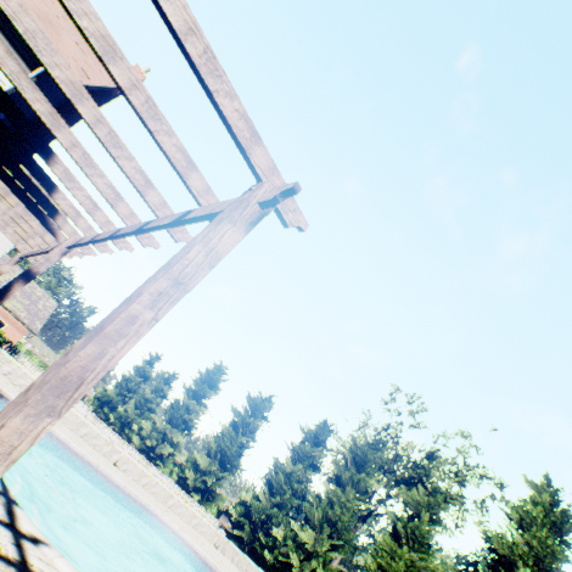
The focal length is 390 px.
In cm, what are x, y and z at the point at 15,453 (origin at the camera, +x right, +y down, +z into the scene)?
(-112, 69, 154)

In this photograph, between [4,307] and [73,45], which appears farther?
[4,307]

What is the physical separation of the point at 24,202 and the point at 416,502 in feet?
83.8

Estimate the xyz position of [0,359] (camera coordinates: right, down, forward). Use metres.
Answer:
(-13.27, 3.43, 17.38)

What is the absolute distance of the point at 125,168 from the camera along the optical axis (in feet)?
11.3

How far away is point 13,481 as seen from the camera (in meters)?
12.6

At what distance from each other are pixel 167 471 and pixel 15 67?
2344 inches

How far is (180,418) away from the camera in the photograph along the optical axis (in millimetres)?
39757

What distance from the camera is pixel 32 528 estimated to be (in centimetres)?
453

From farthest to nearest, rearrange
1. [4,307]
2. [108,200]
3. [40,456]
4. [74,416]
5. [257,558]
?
[4,307]
[257,558]
[74,416]
[40,456]
[108,200]

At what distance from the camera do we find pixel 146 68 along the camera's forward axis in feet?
54.5

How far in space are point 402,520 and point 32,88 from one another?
2674cm

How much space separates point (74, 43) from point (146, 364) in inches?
1845

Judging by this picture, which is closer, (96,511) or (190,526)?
(96,511)

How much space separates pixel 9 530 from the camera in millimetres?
4140

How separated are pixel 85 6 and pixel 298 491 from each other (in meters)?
32.1

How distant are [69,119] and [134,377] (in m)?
42.9

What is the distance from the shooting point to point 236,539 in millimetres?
26794

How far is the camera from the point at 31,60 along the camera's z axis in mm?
9798

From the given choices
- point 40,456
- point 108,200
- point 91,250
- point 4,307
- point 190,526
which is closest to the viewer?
point 108,200

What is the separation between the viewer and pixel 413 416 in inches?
1521

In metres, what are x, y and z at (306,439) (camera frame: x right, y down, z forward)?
(1.53, 12.64, 31.63)

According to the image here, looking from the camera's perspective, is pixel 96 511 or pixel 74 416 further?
pixel 74 416
